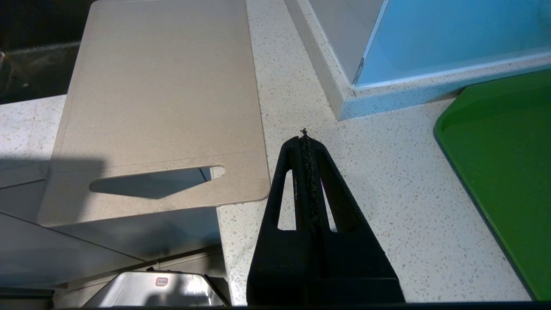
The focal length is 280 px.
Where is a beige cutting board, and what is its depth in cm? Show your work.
Position in the image: (161, 112)
Edge pixels: (62, 115), (256, 91)
Span in pixels = sqrt((256 - 62)^2 + (115 - 91)^2) = 195 px
True span: about 25.9 cm
Depth = focal length * true span / span in pixels = 280 * 25.9 / 195 = 37.2 cm
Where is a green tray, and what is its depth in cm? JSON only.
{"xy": [492, 127], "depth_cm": 36.7}
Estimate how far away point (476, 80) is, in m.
0.361
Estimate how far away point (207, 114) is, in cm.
36.7
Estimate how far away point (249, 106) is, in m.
0.374
